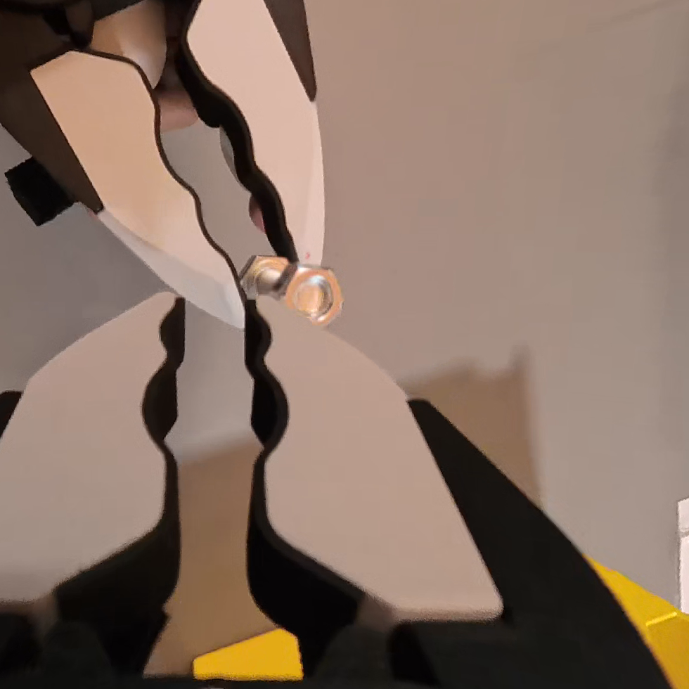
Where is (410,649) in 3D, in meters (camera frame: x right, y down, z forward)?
(0.006, 0.034, 0.066)

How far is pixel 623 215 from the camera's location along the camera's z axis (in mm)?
397

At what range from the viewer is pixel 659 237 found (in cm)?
41.3

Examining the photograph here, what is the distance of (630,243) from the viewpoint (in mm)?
406

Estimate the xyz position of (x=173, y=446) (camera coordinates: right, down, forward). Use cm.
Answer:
(-10.3, 6.0, 31.9)

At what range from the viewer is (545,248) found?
0.382 meters

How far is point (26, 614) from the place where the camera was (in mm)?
57

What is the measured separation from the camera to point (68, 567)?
6.2cm

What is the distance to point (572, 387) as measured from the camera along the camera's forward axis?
422 mm

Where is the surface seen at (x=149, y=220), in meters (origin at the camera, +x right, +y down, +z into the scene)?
(-0.055, -0.035, 0.150)

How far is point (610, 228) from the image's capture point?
15.61 inches

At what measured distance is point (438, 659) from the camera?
64 millimetres

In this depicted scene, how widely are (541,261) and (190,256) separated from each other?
27.8 centimetres
